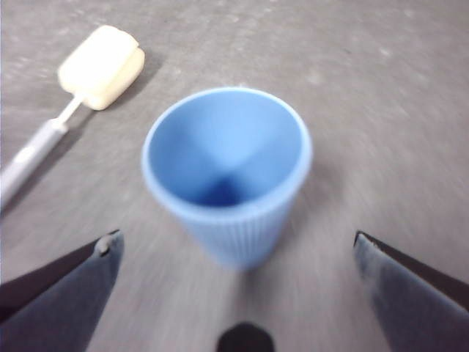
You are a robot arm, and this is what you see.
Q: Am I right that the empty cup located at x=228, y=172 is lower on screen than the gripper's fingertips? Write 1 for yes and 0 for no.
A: 0.
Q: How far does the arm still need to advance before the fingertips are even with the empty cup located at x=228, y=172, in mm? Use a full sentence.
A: To be level with the empty cup located at x=228, y=172, the gripper must still advance 89 mm.
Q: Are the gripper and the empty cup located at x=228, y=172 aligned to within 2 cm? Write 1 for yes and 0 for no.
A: 1
